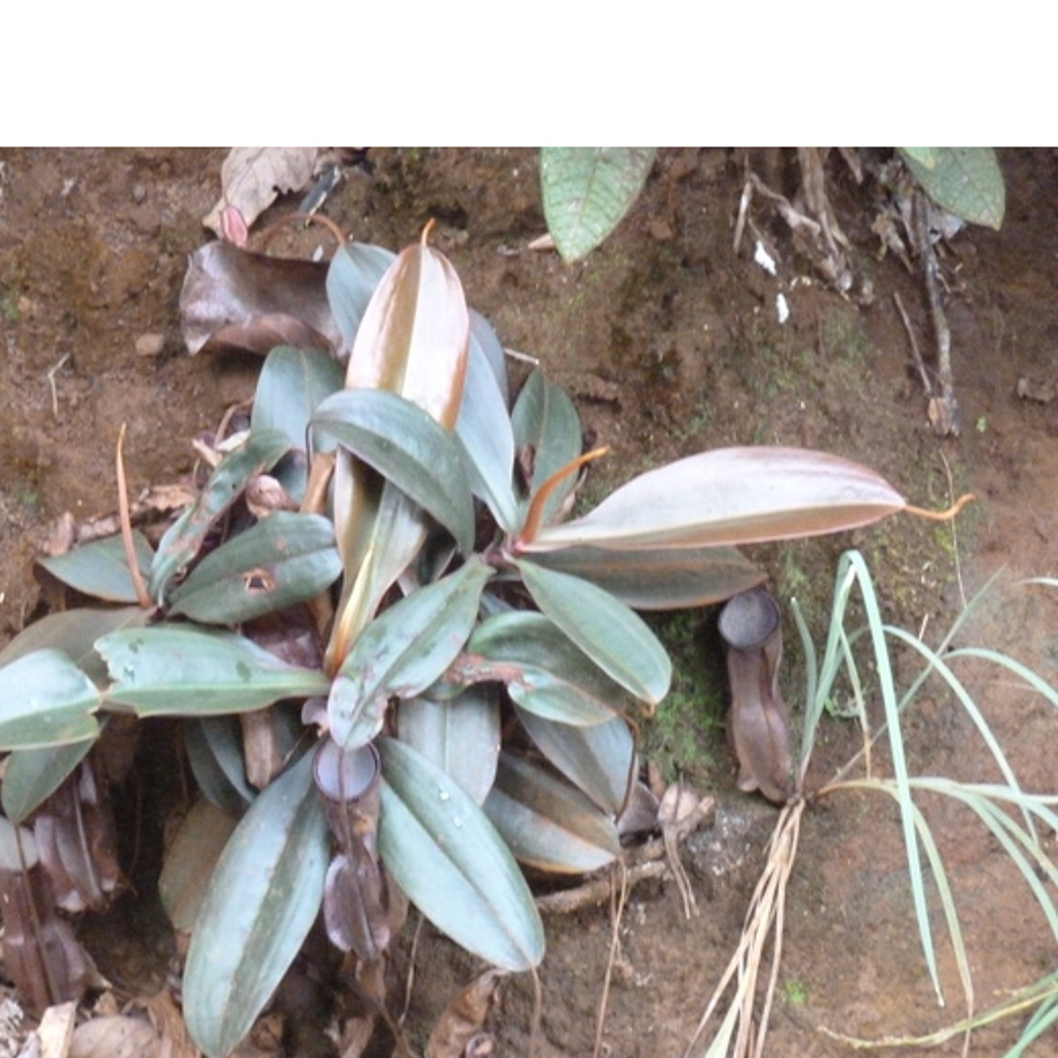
ok so the plant with broad leaves at [396, 643] and the dead twig at [938, 321], which one is further away from the camera in this shot
the dead twig

Let me know whether the point at [557, 1030] is farther from the camera than 100 centimeters.
no

Depth of the dark brown leaf on ground at [255, 302] from the viewer?
roughly 87.8 centimeters

I want to know how far the plant with broad leaves at [396, 643] is from the dark brown leaf on ground at [255, 302].
roughly 21.2 centimeters

Is the point at [1046, 198] set back farther from the camera than the bronze-tinted leaf at [420, 376]?
yes

